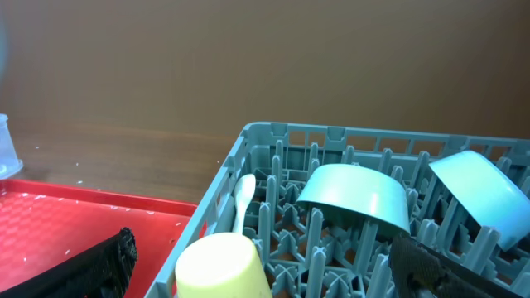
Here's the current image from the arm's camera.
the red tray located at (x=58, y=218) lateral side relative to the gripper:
left
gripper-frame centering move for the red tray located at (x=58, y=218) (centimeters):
left by 29.0, then down by 17.6
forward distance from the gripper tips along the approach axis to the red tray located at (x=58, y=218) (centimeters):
22.6
